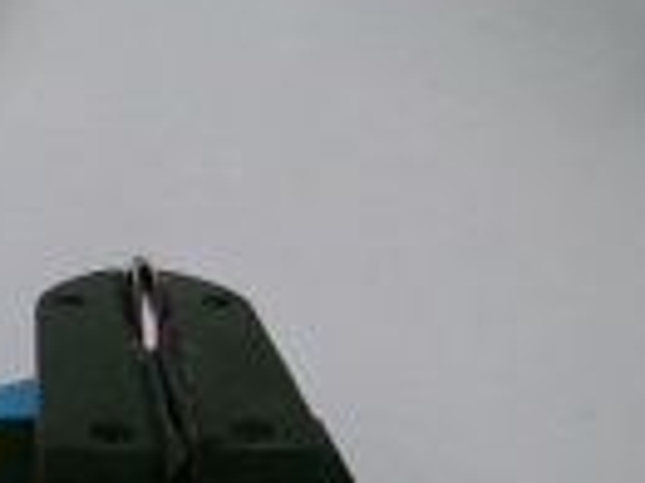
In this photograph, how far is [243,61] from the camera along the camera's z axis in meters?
0.211

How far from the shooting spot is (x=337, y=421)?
161mm

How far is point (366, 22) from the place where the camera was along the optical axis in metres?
0.225

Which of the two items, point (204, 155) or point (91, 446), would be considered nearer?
point (91, 446)

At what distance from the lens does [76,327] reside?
0.103 meters

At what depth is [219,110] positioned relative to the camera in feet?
0.657

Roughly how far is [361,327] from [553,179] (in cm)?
5.1

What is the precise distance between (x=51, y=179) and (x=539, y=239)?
83mm

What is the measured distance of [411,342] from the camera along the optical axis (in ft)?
0.571

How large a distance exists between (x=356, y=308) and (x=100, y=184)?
48 mm

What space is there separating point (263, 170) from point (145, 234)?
0.026 meters

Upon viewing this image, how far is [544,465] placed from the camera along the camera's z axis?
0.537 ft

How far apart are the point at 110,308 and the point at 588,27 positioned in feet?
0.499

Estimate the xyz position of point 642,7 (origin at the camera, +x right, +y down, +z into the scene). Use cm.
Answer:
(6.2, -4.6, 24.4)

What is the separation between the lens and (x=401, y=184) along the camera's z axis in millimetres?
197

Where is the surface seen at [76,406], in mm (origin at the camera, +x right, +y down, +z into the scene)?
(-20, 14, 87)

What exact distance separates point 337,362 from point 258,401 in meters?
0.078

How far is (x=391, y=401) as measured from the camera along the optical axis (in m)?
0.166

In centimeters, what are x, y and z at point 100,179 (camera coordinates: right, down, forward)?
(-3.8, -1.1, 18.4)
